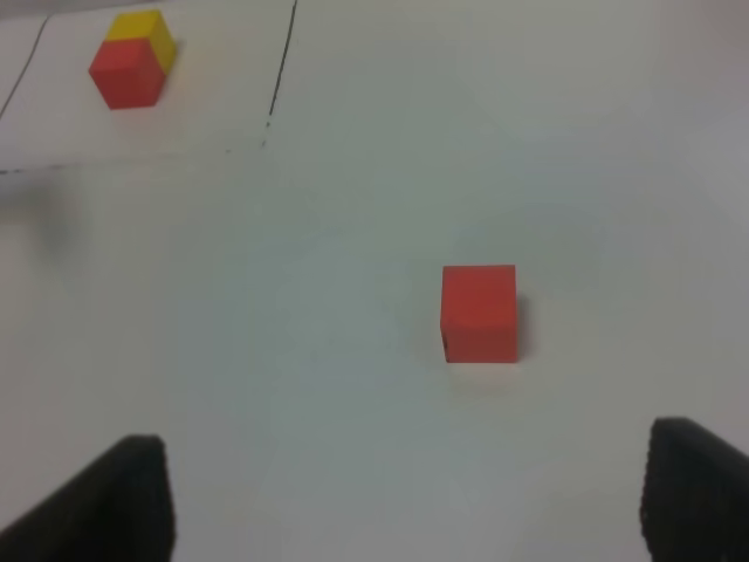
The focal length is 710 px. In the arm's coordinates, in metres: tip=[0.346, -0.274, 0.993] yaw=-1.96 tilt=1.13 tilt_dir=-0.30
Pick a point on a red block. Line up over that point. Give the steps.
Red block: at (480, 313)
Where the gripper would land: below the image
Error right in the image ≈ 0.027 m
Error up in the image ≈ 0.177 m
Image right, in the arm's axes = (cos(yaw), sin(yaw)) = (cos(-1.96), sin(-1.96)) = (-0.379, -0.925)
Image up, in the arm's axes = (-sin(yaw), cos(yaw)) = (0.925, -0.379)
Move = error right × image right + error up × image up = 0.027 × (-0.379, -0.925) + 0.177 × (0.925, -0.379) = (0.153, -0.092) m
Goal = tip + move = (0.346, -0.274) + (0.153, -0.092) = (0.499, -0.366) m
Length of the move = √(0.153² + (-0.092)²) = 0.179 m
Lined up before moving (within 0.02 m)? 0.179 ≥ 0.02, so no
